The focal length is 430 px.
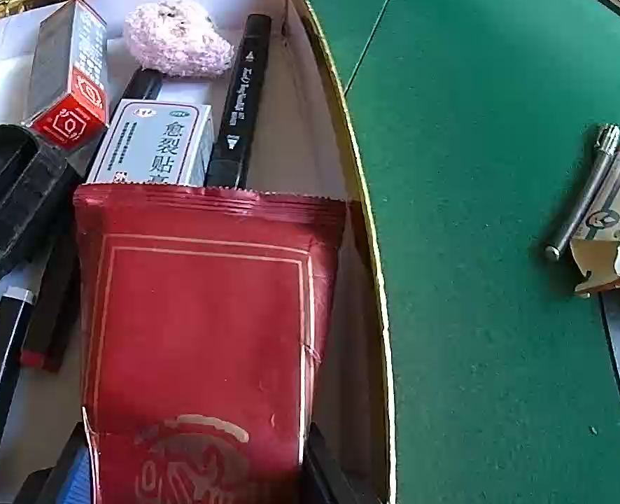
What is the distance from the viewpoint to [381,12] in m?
0.247

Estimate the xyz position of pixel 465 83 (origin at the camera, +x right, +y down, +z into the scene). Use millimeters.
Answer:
(92, -95, 221)

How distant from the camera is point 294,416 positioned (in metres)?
0.099

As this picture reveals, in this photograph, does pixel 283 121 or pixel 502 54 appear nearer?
pixel 283 121

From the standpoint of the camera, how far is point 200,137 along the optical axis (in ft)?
0.462

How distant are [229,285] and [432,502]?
0.099 m

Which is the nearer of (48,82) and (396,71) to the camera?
(48,82)

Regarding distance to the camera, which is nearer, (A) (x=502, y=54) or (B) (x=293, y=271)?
(B) (x=293, y=271)

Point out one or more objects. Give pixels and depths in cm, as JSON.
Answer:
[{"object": "shallow gold-edged cardboard box", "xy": [361, 257], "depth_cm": 12.4}, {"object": "green table cover", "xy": [493, 145], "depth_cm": 20.0}, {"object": "dark red foil-like packet", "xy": [200, 370], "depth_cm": 9.9}]

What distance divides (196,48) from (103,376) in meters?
0.149

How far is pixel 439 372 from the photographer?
0.146 metres

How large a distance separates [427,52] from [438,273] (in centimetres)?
14.3

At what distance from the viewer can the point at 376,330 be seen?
0.368ft

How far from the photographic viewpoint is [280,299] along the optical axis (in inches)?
4.34

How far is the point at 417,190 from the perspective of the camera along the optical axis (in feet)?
0.592

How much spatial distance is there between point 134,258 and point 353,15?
0.709ft

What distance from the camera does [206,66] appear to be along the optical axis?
0.598 ft

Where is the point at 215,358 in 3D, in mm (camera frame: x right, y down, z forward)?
(-23, 26, 101)
